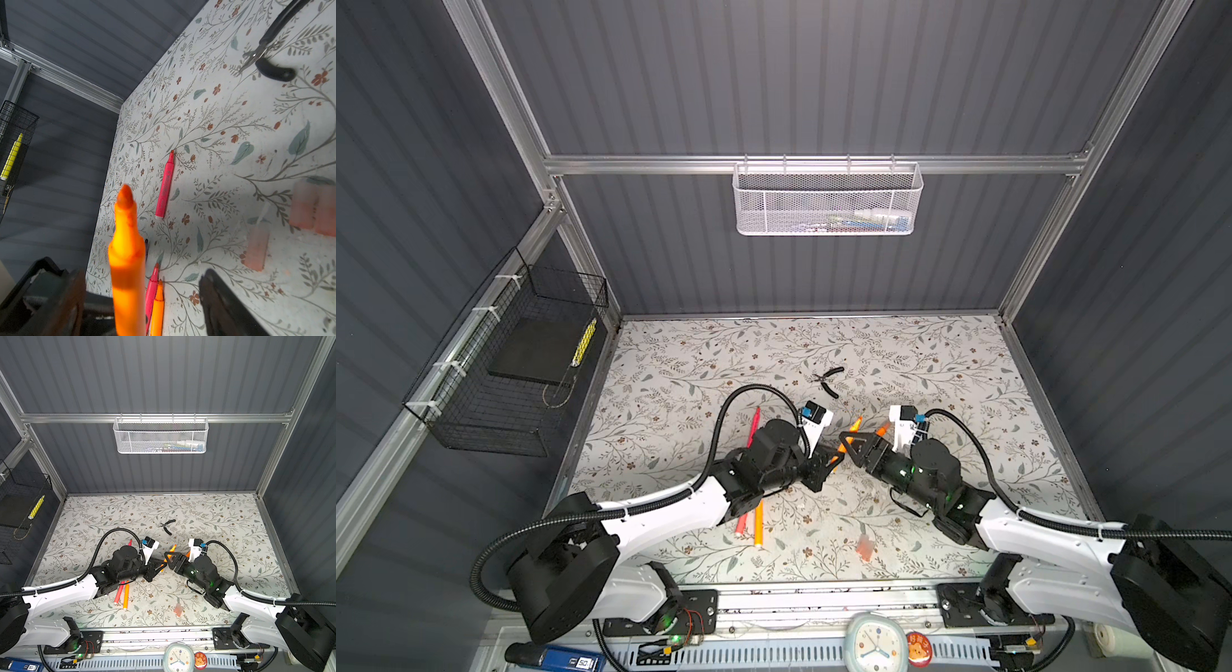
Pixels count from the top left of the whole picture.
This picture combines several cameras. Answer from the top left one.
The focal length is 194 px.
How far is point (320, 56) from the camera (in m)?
0.19
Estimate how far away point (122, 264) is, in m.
0.07
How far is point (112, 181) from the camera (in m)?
0.65
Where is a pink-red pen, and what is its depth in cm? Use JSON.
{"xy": [164, 185], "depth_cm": 35.2}
